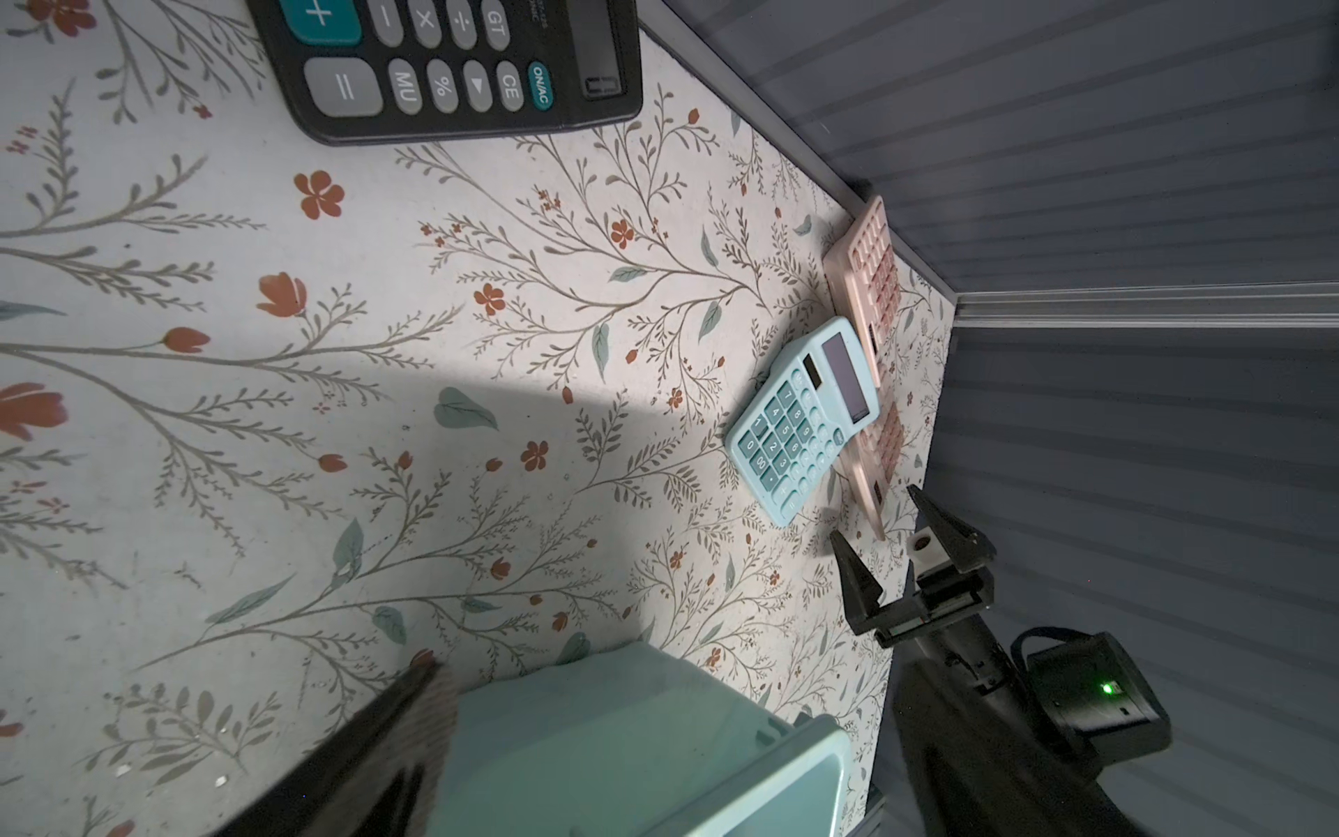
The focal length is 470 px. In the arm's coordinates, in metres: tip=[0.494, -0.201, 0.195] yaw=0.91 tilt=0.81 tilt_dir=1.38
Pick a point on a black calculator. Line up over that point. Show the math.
Black calculator: pixel (388, 71)
Where the gripper would land: (414, 495)
Offset right in the picture ≈ -0.005 m
Offset up in the picture ≈ 0.163 m
Picture right, in the arm's axes = (cos(yaw), sin(yaw)) = (cos(0.91), sin(0.91)) = (0.614, 0.790)
Picture up, in the arm's axes = (-sin(yaw), cos(yaw)) = (-0.790, 0.614)
Move = offset right × picture right + offset up × picture up = -0.005 × (0.614, 0.790) + 0.163 × (-0.790, 0.614) = (-0.132, 0.096) m
New position = tip + move = (0.494, -0.201) + (-0.132, 0.096) = (0.362, -0.105) m
Distance to move = √((-0.132)² + 0.096²) = 0.163 m
Lined up before the move (within 0.02 m)? 0.163 ≥ 0.02, so no
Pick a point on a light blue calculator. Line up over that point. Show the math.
Light blue calculator: pixel (816, 405)
Where the gripper would land: (414, 495)
Offset right in the picture ≈ 0.307 m
Offset up in the picture ≈ 0.019 m
Picture right, in the arm's axes = (cos(yaw), sin(yaw)) = (cos(0.91), sin(0.91)) = (0.614, 0.790)
Picture up, in the arm's axes = (-sin(yaw), cos(yaw)) = (-0.790, 0.614)
Move = offset right × picture right + offset up × picture up = 0.307 × (0.614, 0.790) + 0.019 × (-0.790, 0.614) = (0.173, 0.254) m
New position = tip + move = (0.494, -0.201) + (0.173, 0.254) = (0.667, 0.053) m
Distance to move = √(0.173² + 0.254²) = 0.307 m
Lined up before the move (within 0.02 m)? 0.307 ≥ 0.02, so no
